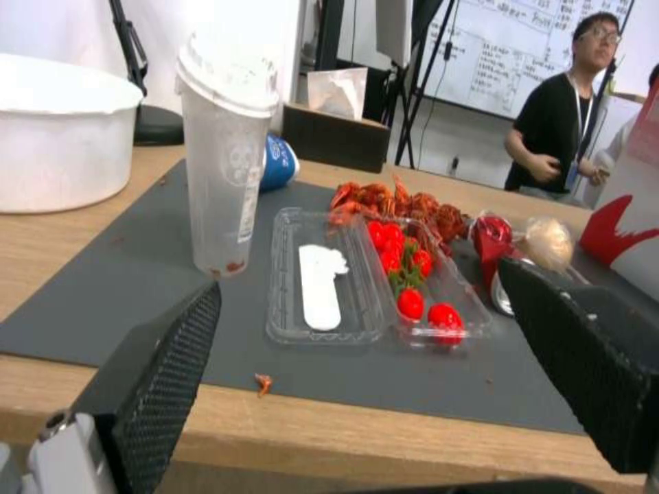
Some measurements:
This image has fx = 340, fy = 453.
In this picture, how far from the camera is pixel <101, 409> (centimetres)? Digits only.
6.5
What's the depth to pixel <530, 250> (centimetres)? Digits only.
51.4
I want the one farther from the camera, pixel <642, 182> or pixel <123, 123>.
pixel <642, 182>
